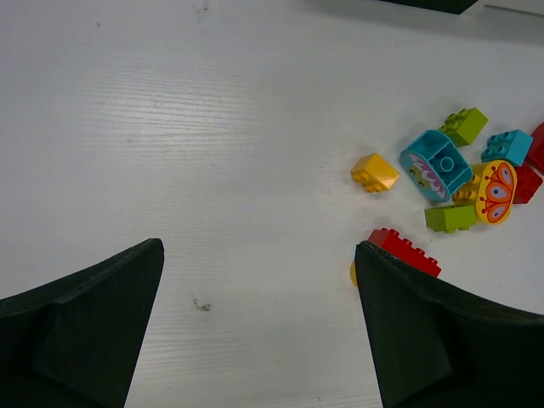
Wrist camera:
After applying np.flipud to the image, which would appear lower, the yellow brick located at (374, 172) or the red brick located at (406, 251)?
the yellow brick
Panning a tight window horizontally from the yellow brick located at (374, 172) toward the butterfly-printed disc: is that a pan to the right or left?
right
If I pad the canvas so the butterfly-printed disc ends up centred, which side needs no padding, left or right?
left
